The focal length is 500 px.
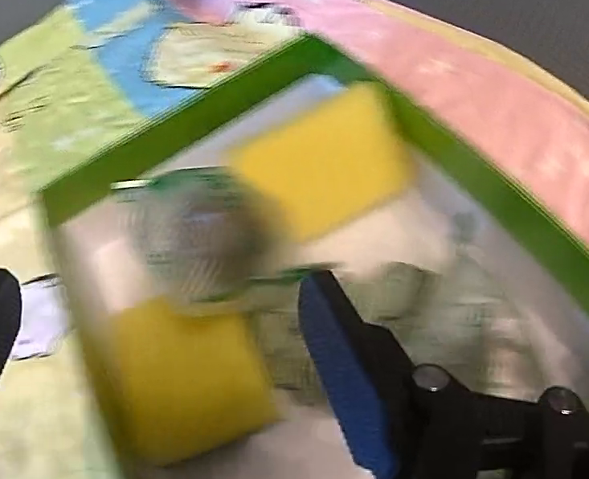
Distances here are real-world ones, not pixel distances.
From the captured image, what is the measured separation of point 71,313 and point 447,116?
27.2 cm

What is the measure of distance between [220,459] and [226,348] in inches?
2.43

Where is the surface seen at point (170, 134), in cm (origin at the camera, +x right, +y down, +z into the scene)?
(-7.3, -6.2, 28.2)

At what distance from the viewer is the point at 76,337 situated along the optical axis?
20.0 cm

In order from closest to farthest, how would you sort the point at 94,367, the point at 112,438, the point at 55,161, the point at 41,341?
the point at 112,438, the point at 94,367, the point at 41,341, the point at 55,161

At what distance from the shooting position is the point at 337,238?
28.7cm

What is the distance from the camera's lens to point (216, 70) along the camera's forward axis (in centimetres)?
40.7

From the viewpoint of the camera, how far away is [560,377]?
21.4 cm

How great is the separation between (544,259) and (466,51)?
0.692ft

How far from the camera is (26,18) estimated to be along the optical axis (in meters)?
0.510

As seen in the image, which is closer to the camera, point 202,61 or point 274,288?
point 274,288

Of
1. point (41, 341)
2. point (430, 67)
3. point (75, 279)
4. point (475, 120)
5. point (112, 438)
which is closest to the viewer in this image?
point (112, 438)

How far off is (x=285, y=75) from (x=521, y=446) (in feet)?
0.872

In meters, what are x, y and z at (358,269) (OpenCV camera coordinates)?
(0.036, 0.017, 0.274)

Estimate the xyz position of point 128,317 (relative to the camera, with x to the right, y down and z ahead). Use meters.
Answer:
(-0.082, 0.042, 0.241)

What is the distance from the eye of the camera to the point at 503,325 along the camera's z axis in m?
0.177

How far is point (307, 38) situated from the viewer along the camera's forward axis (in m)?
0.289

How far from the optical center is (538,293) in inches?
8.92

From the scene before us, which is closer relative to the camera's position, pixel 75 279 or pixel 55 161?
pixel 75 279

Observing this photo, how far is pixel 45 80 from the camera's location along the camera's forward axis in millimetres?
488

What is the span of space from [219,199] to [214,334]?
0.207ft

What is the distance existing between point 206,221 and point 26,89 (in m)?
0.427

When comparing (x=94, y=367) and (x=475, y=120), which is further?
(x=475, y=120)
